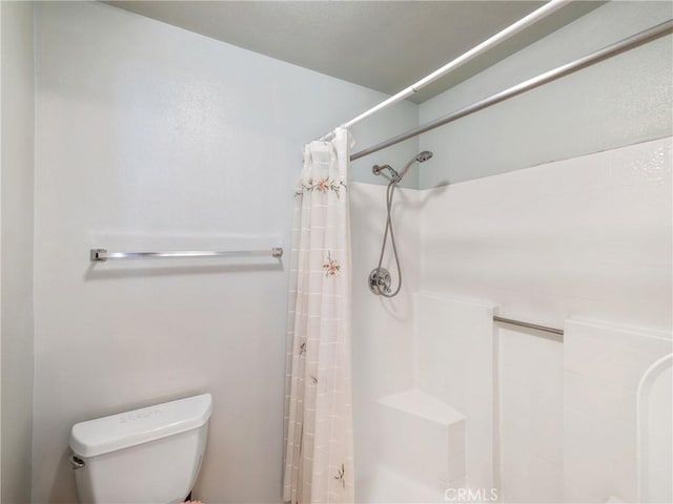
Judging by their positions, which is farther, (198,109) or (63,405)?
(198,109)

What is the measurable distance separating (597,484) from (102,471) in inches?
69.9

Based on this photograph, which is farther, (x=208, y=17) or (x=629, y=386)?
(x=208, y=17)

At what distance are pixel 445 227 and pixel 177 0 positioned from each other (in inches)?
65.0

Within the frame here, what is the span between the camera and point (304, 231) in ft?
4.89

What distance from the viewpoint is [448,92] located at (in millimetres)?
1909

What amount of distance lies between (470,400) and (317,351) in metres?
0.90

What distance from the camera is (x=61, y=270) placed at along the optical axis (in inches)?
45.9

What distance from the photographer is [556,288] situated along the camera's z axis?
4.49 ft

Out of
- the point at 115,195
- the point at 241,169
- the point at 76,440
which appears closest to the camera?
the point at 76,440

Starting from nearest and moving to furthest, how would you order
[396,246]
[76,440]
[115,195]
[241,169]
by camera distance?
[76,440] → [115,195] → [241,169] → [396,246]

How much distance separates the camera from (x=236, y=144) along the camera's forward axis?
4.87ft

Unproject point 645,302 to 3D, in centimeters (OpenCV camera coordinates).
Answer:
(110, 18, 112)

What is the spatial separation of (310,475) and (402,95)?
1.58 metres

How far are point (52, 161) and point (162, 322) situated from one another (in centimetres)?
73

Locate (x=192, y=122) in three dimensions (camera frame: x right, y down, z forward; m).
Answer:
(-0.63, -0.57, 1.39)

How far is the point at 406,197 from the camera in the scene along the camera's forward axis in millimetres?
1970

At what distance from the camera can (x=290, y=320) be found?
5.13 ft

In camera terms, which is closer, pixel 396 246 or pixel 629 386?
pixel 629 386

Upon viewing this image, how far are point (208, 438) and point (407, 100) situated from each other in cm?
218

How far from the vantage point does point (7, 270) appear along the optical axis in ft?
2.94

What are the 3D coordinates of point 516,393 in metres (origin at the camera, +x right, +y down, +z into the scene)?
(0.85, 0.67, 1.48)

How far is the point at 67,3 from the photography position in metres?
1.19
